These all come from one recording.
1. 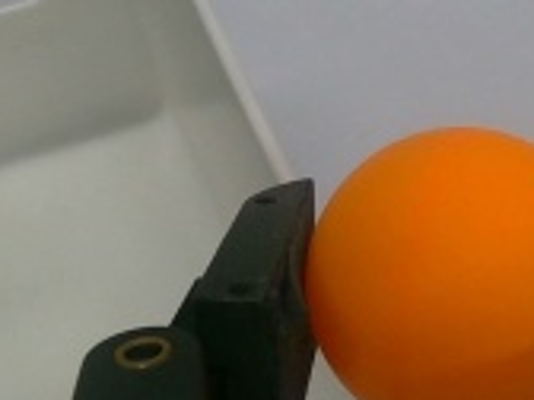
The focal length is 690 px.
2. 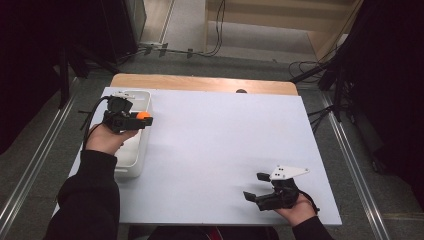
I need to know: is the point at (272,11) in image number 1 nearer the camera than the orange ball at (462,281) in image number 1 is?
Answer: no
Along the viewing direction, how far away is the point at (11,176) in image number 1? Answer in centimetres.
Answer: 24.7 cm or so.
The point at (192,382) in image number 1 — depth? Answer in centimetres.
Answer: It's about 6.7 cm away.
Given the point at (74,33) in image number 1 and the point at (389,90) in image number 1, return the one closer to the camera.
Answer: The point at (74,33) in image number 1 is the nearer one.
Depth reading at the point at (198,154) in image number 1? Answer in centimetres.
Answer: About 24.9 cm from the camera.
